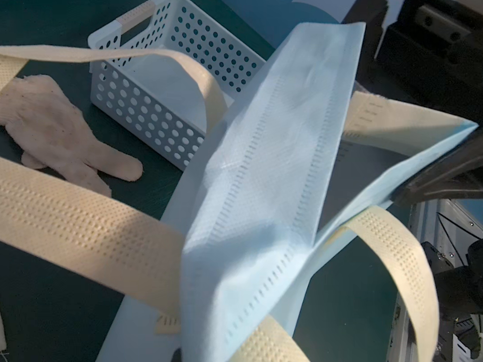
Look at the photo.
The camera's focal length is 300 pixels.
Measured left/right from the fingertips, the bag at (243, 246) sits 11 mm right.
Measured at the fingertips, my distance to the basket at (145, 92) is 284 mm.
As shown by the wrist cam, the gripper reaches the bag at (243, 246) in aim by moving up.
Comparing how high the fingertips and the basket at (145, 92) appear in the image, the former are lower.
